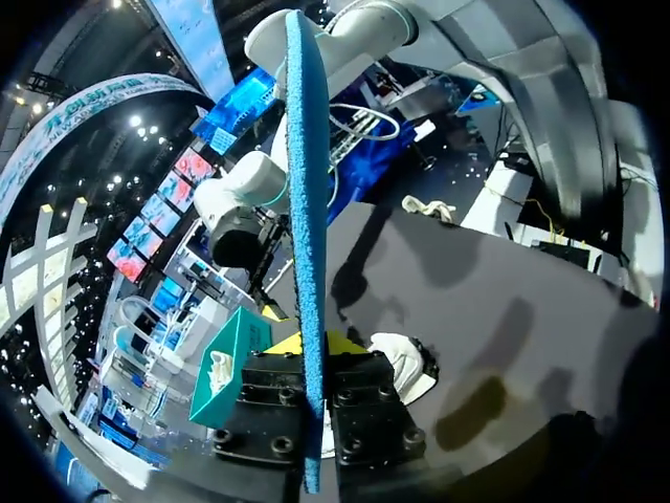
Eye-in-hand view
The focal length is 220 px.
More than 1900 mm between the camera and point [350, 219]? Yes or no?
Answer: no
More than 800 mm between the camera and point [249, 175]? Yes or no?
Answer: no
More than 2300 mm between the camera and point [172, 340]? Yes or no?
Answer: yes
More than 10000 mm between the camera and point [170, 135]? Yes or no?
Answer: no
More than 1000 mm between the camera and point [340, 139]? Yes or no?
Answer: yes
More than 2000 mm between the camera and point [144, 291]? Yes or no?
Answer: yes
